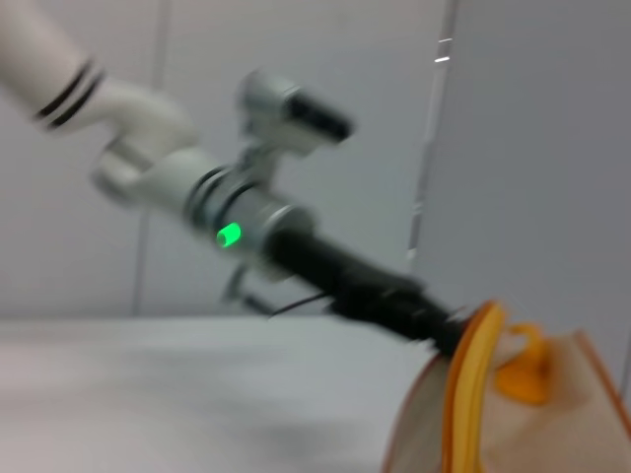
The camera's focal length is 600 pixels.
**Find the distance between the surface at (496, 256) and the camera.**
It's roughly 86.4 cm from the lens.

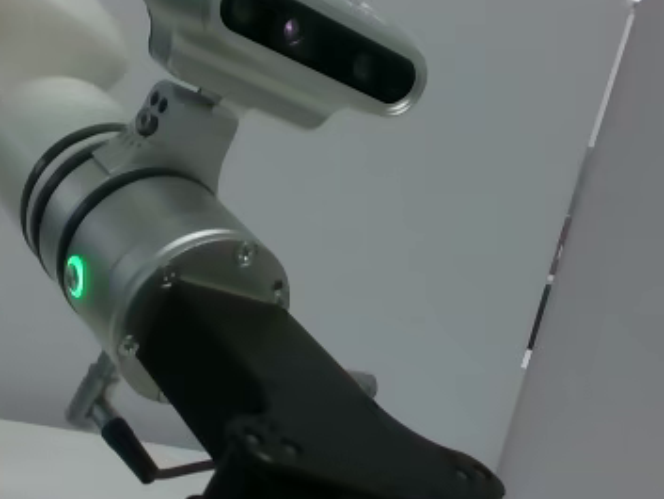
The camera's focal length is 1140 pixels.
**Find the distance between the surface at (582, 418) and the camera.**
It's roughly 88.7 cm from the lens.

